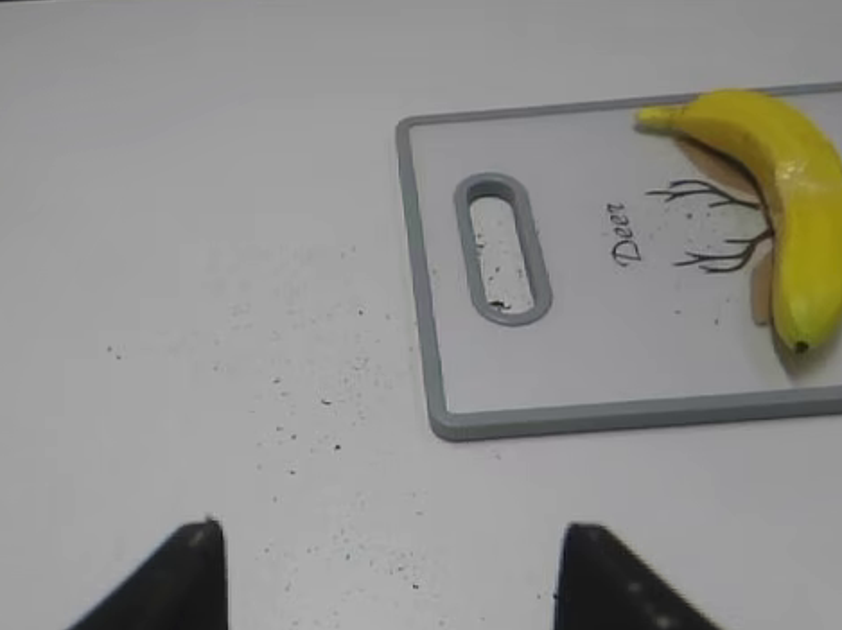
For the gripper to back away from the plastic banana, is the correct image-space direction up or down?
Answer: Down
Is the cutting board at (614, 311) outside the sphere of radius 0.14 m centered on the gripper fingertips?
Answer: Yes
If I jog the gripper right, will it be heading toward the plastic banana?
Answer: Yes
do the fingertips overshoot the plastic banana when the gripper goes 0.16 m forward?
Answer: No
